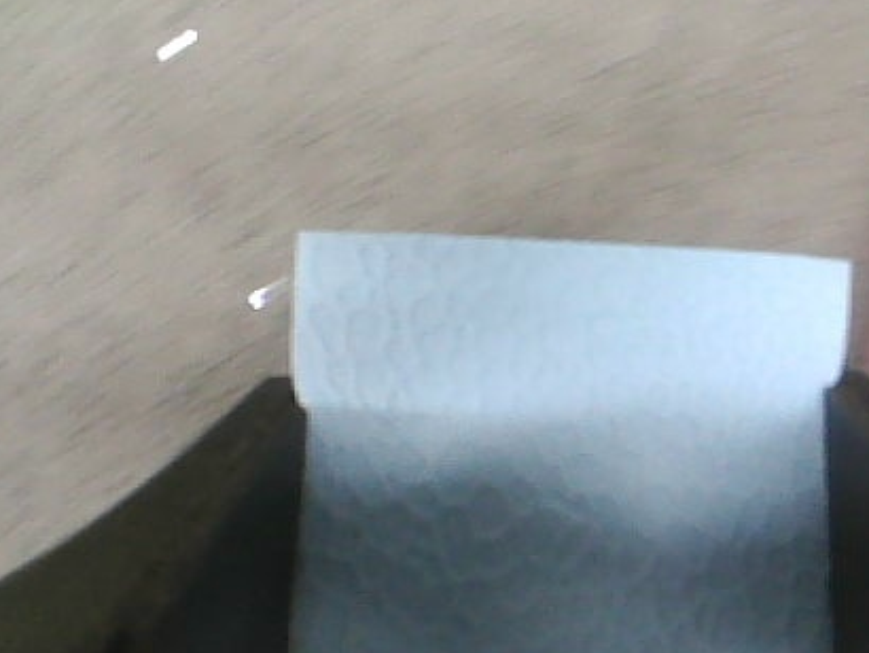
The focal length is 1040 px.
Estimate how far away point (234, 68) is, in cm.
30.7
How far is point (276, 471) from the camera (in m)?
0.10
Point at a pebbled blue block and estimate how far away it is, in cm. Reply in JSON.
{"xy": [566, 526], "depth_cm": 10.6}
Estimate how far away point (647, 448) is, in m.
0.11
